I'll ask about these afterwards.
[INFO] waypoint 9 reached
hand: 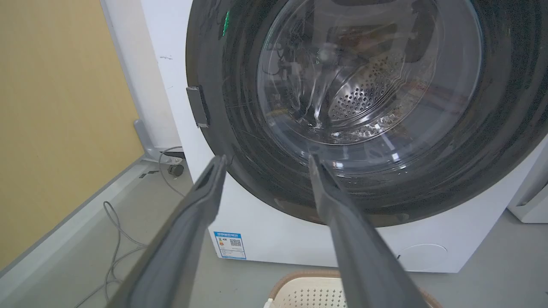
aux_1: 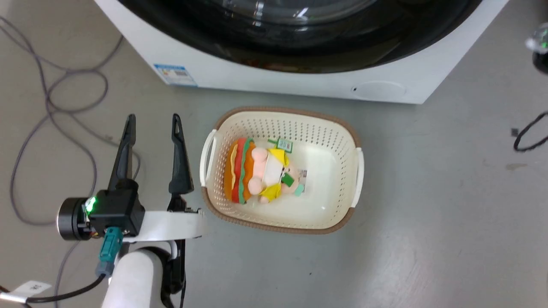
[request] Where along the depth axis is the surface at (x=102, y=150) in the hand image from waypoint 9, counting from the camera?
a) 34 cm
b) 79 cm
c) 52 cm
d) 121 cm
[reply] b)
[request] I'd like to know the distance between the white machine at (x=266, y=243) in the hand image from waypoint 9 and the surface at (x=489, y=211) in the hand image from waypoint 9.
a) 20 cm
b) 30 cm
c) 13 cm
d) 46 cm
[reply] d)
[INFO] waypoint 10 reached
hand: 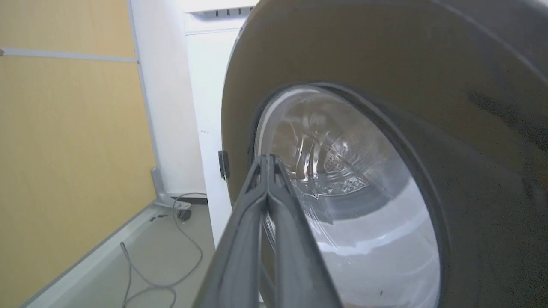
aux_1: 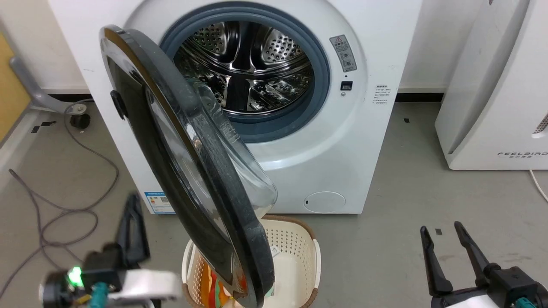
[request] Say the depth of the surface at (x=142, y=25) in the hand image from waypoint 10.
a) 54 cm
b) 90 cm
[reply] b)
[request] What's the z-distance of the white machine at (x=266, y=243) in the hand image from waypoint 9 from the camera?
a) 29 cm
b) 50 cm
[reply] b)
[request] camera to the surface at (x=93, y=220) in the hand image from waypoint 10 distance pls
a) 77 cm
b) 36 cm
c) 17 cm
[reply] a)
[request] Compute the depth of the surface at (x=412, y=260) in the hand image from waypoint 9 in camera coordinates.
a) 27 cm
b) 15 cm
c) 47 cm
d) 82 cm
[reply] c)
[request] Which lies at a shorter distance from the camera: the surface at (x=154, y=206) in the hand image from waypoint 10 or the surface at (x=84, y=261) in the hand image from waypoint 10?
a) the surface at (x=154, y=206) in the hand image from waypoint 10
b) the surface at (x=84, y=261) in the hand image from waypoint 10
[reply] b)
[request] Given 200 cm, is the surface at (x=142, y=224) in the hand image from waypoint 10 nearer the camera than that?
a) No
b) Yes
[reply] b)
